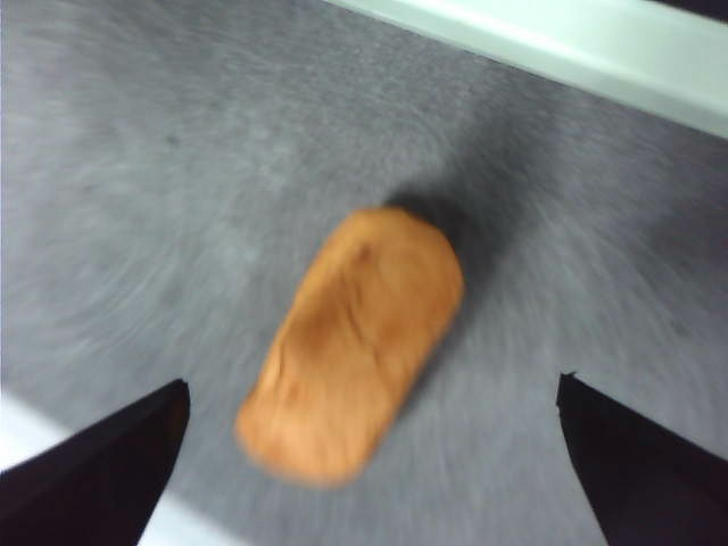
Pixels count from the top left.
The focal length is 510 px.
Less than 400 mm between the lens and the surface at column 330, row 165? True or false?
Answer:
True.
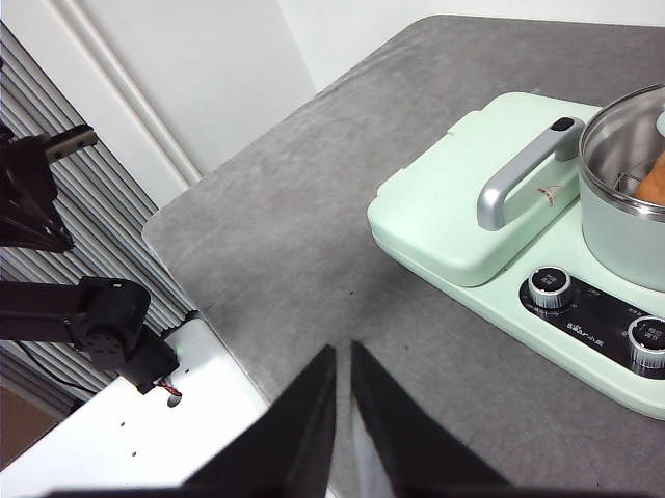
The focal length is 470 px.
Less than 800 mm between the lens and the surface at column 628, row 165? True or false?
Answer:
True.
